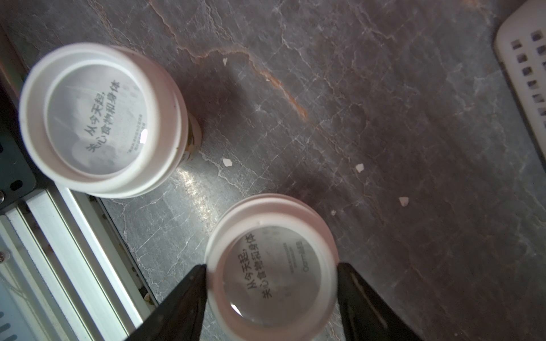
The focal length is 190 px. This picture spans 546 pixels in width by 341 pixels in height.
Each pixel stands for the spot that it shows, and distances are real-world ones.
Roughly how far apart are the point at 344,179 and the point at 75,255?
0.806ft

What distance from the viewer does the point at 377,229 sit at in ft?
0.559

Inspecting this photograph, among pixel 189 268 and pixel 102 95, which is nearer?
pixel 102 95

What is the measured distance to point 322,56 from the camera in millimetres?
164

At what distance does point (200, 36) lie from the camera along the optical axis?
6.39 inches

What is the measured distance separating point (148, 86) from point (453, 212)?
0.802ft

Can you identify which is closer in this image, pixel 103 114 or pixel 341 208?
pixel 103 114

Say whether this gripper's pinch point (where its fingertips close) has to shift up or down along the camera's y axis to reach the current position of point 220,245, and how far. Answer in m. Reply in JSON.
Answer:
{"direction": "up", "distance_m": 0.017}

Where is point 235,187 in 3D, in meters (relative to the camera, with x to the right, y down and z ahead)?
(-0.030, 0.017, 0.168)

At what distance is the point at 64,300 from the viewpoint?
0.558ft

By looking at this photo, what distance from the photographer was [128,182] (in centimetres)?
8.8

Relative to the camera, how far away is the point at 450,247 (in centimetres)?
17.2

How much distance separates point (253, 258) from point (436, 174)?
0.579 feet

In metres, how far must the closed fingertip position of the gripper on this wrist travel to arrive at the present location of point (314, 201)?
0.087

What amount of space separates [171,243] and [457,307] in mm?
265

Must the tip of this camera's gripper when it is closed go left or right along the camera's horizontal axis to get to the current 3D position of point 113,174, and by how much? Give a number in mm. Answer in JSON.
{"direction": "left", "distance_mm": 73}

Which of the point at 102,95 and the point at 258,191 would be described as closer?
the point at 102,95

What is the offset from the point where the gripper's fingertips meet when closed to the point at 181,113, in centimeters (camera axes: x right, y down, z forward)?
(-4.6, -7.6, 0.3)

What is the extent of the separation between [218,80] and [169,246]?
142mm

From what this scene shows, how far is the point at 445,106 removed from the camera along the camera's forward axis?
16.6 centimetres

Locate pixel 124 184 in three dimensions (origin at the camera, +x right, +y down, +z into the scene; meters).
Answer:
(-0.067, 0.007, 0.088)

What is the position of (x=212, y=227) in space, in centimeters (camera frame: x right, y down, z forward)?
(-5.0, 4.9, 16.9)

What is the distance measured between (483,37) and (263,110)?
0.649 ft

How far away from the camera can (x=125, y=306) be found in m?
0.173

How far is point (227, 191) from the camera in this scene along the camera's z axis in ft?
0.550
